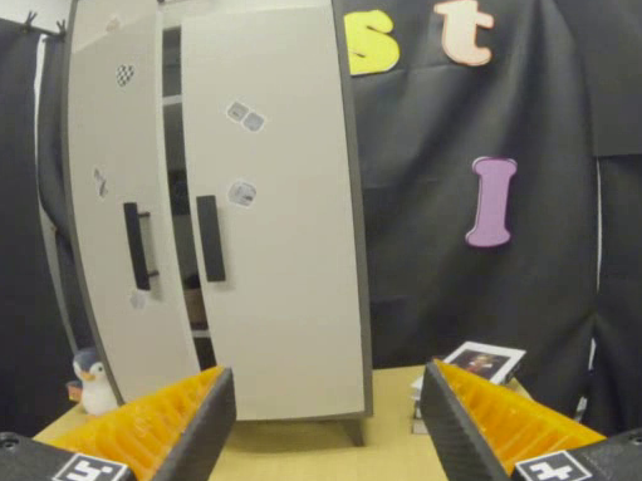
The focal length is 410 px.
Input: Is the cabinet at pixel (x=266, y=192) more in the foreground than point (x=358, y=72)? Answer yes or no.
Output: yes
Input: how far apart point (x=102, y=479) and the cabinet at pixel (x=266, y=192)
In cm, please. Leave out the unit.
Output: 54.3
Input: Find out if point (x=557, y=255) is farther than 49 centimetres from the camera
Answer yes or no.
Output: yes
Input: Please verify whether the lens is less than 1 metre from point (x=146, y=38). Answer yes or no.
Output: yes
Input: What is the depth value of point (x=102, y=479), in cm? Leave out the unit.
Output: 6.3
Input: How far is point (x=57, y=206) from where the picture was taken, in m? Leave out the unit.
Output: 1.266
